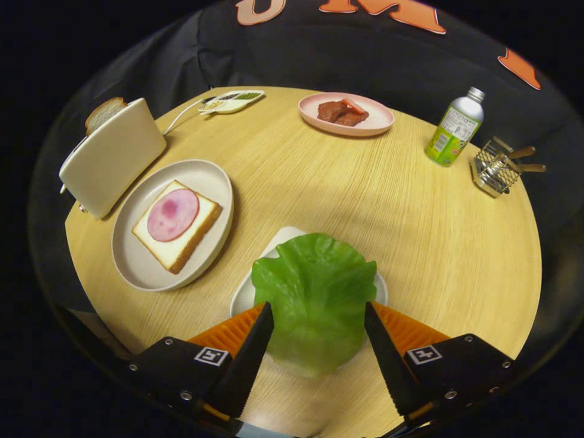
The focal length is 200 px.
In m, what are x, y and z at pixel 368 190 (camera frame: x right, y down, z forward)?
(0.103, -0.045, 0.253)

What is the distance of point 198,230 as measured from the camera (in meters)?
0.209

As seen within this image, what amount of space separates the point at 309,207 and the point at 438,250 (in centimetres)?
17.6

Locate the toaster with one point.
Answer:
[111, 157]

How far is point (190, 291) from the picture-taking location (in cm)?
19.5

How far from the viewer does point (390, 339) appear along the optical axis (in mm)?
81

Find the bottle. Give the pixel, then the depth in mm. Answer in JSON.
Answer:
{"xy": [453, 129], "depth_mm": 205}

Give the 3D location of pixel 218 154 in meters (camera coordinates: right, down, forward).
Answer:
(-0.133, -0.129, 0.320)

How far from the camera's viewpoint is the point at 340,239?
8.63 inches

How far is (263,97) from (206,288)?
0.545m

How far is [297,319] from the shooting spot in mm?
137

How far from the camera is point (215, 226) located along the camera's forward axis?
224 mm

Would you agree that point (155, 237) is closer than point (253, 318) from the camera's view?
No

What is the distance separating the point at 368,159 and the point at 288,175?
0.428 ft

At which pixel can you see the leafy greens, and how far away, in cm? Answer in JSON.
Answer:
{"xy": [314, 298], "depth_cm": 14.5}

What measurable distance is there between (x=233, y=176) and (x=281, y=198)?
0.300 feet

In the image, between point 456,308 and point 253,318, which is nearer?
point 253,318

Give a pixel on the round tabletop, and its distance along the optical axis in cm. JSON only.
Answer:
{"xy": [350, 194], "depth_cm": 25.3}

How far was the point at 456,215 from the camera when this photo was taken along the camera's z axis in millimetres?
216

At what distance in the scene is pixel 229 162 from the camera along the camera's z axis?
0.305 metres
